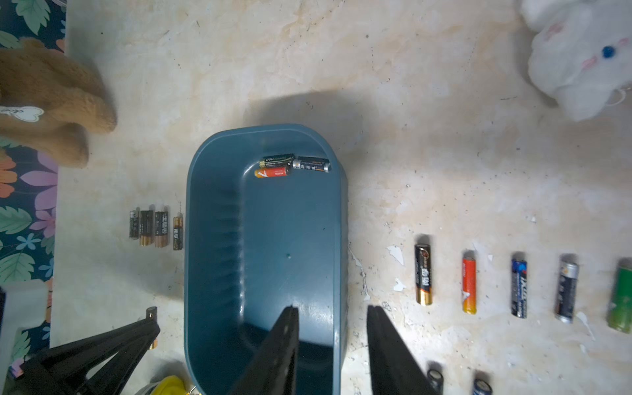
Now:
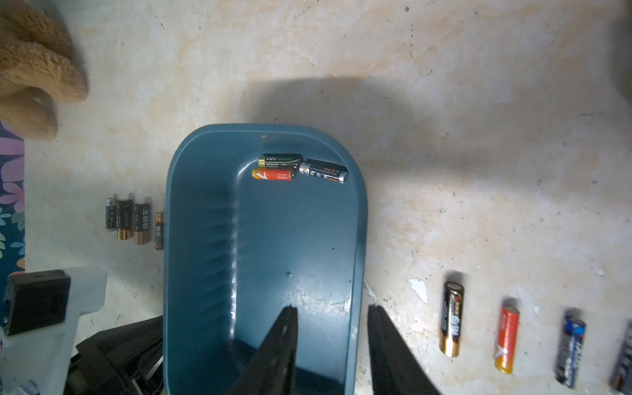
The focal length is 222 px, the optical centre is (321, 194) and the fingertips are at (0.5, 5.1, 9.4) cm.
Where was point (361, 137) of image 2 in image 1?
[340, 135]
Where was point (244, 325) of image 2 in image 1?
[252, 307]
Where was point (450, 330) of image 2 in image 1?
[422, 282]
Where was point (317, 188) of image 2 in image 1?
[307, 179]
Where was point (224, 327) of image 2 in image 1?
[235, 311]
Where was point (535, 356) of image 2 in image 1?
[494, 298]
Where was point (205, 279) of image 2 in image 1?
[217, 269]
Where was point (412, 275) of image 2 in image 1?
[389, 242]
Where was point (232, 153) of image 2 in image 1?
[238, 156]
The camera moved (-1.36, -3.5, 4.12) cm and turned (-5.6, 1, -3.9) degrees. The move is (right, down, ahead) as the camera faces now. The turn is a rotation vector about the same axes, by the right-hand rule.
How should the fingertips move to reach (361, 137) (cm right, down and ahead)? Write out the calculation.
Match in image 1: (340, 135)
Lens distortion: small
Without the rotation = (340, 135) rotated by (5.6, -1, 3.9) degrees = (341, 113)
Disparity in y = 113 - 137 = -24 px
Pixels from centre = 113 - 194 = -81 px
Depth = (focal length * move down - pixels from centre * move ahead) / disparity = (222 * (-3.5) - (-81) * 4.12) / (-24) = (-777 - (-333.72)) / (-24) = -443.28 / (-24) = 18.5 cm
Right of the camera ≈ 3.3 cm
Down from the camera ≈ -4.4 cm
From the fingertips = (right, down, depth) - fingertips = (3.3, -4.4, 18.5) - (0.5, 5.1, 9.4) = (2.8, -9.5, 9.1) cm
Between the fingers? no
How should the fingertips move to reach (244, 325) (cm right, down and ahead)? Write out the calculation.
Match in image 1: (252, 307)
Lens distortion: small
Without the rotation = (252, 307) rotated by (5.6, -1, 3.9) degrees = (244, 277)
Disparity in y = 277 - 325 = -48 px
Pixels from centre = 277 - 194 = 83 px
Depth = (focal length * move down - pixels from centre * move ahead) / disparity = (222 * (-3.5) - 83 * 4.12) / (-48) = (-777 - 341.96) / (-48) = -1118.96 / (-48) = 23.3 cm
Right of the camera ≈ -8.2 cm
Down from the camera ≈ 12.9 cm
From the fingertips = (right, down, depth) - fingertips = (-8.2, 12.9, 23.3) - (0.5, 5.1, 9.4) = (-8.7, 7.8, 13.9) cm
Between the fingers? no
